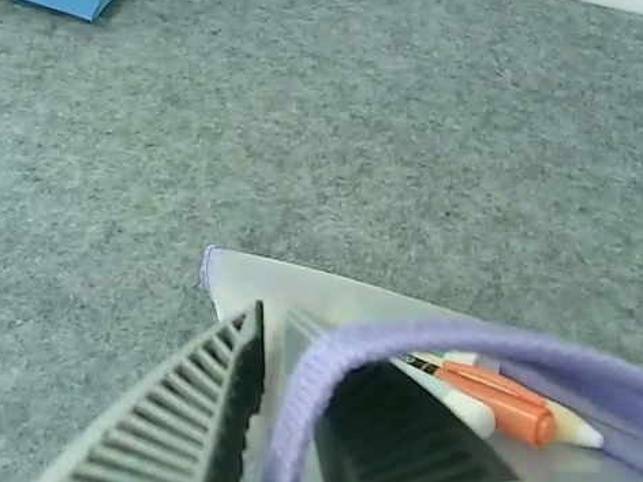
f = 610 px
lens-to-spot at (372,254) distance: 33 centimeters
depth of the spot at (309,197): 34 centimeters
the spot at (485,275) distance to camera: 33 centimeters
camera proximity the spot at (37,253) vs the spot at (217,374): The spot at (217,374)
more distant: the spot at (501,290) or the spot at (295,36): The spot at (295,36)
